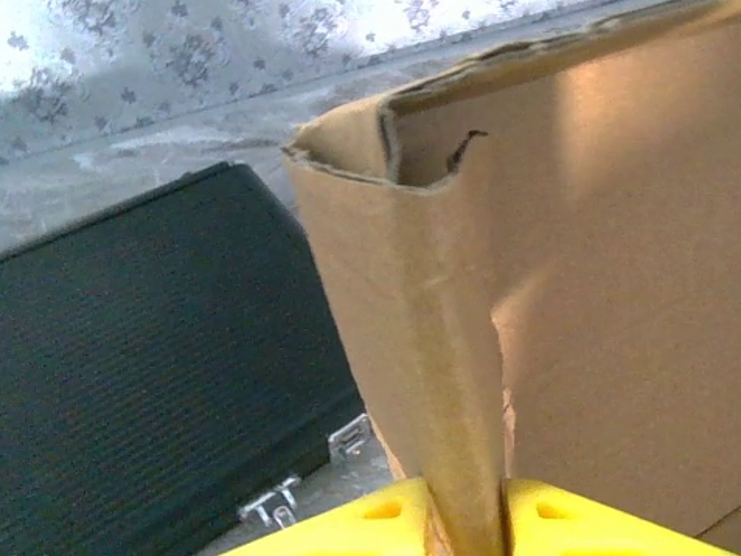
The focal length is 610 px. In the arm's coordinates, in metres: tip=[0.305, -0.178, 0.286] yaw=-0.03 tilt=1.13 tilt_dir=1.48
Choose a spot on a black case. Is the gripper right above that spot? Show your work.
Black case: at (125, 364)
Where the gripper would land: (468, 514)
Offset right in the picture ≈ -0.155 m
Offset up in the picture ≈ 0.135 m
Picture right, in the arm's axes = (cos(yaw), sin(yaw)) = (cos(-0.03), sin(-0.03)) = (1.000, -0.030)
Picture up, in the arm's axes = (-sin(yaw), cos(yaw)) = (0.030, 1.000)
Move = offset right · picture right + offset up · picture up = -0.155 · (1.000, -0.030) + 0.135 · (0.030, 1.000) = (-0.151, 0.140) m
New position = tip + move = (0.305, -0.178) + (-0.151, 0.140) = (0.154, -0.038) m
Distance to move = √((-0.151)² + 0.140²) = 0.206 m
Lined up (within 0.02 m)? 0.206 ≥ 0.02, so no
